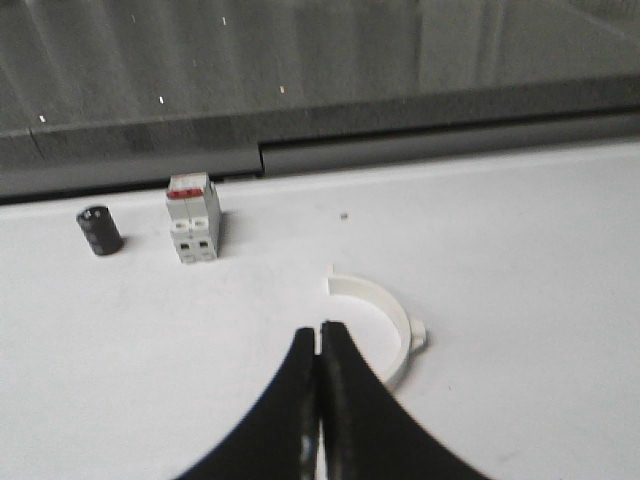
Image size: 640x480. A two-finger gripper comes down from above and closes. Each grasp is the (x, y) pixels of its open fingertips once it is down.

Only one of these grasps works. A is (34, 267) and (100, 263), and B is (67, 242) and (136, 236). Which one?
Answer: B

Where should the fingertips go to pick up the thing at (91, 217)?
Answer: [[80, 237], [126, 236]]

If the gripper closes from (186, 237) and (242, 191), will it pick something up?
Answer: No

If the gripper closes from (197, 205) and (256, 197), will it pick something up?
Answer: No

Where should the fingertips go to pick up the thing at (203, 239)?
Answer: [[162, 213], [222, 208]]

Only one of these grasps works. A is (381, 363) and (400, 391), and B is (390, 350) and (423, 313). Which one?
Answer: A

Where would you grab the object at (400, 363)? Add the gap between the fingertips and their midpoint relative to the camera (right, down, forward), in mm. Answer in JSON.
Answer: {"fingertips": [[378, 321], [409, 309]], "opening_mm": 29, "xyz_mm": [64, 72, 407]}

